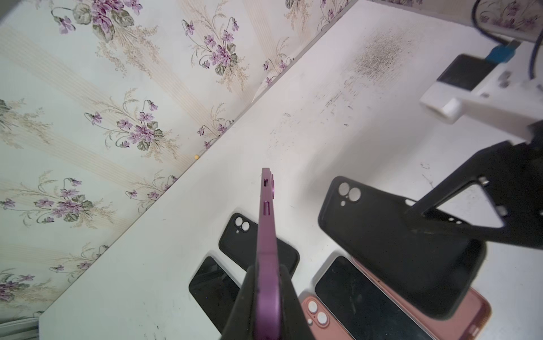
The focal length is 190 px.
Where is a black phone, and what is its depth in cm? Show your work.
Position in the image: (213, 289)
Edges: (200, 305), (233, 280)
Size in the image = sqrt((233 - 200)^2 + (305 - 280)^2) = 41 px
Actual size: about 7.6 cm
Depth = focal length * actual size / size in the image = 190 * 7.6 / 41 = 35.2 cm
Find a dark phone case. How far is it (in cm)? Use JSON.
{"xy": [428, 267], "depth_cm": 16.2}
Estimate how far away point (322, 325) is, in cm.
28.0
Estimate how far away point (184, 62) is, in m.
0.39
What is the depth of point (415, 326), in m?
0.25
